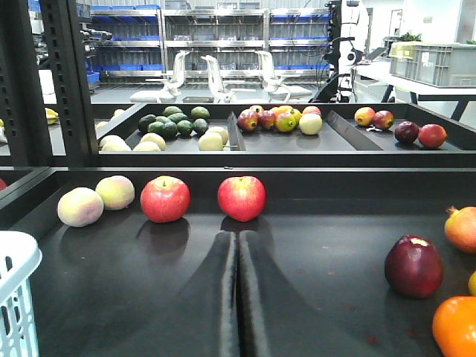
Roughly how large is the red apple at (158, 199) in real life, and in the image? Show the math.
Physical size ≈ 9.6 cm
Endpoints: (140, 199), (190, 199)
Size in pixels = 190 − 140 = 50 px
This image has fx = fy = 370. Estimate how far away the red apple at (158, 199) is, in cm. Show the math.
Depth = focal length × physical size / size in pixels = 370 × 9.6 / 50 = 71.0 cm
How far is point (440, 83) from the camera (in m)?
2.064
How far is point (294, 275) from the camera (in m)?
0.583
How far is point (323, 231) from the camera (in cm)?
71.4
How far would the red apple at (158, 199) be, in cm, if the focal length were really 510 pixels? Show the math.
Depth = focal length × physical size / size in pixels = 510 × 9.6 / 50 = 97.9 cm
